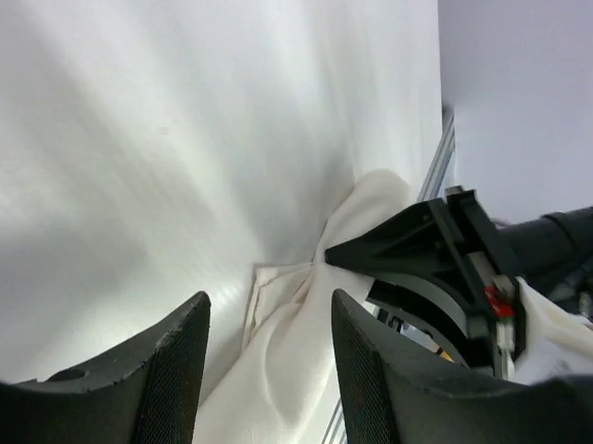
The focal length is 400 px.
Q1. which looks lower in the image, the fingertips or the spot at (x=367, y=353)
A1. The spot at (x=367, y=353).

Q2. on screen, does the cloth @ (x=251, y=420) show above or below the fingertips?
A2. Below.

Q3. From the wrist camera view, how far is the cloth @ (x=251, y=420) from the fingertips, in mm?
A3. Approximately 92 mm.

